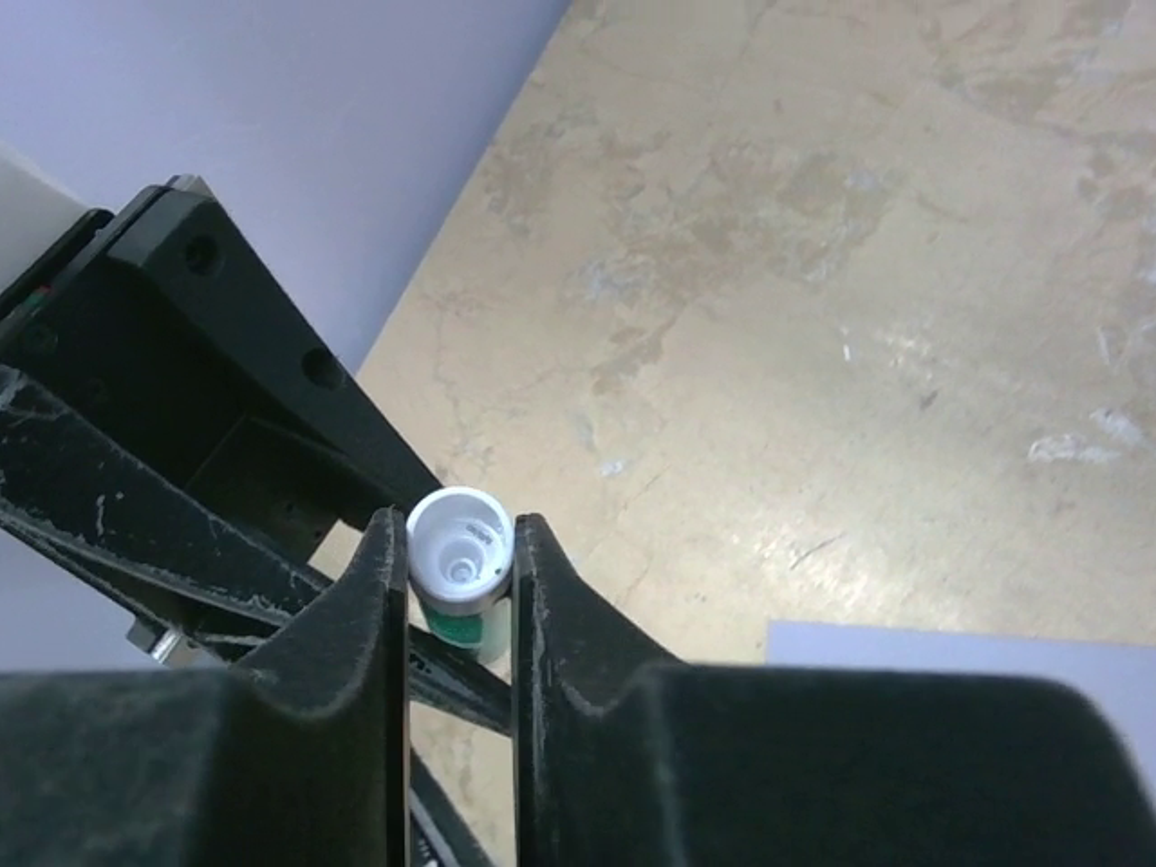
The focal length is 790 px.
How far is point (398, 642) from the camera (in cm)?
11.3
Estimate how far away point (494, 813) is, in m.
0.506
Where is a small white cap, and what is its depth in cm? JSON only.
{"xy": [461, 533], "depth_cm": 14.8}
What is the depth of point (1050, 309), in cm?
37.5
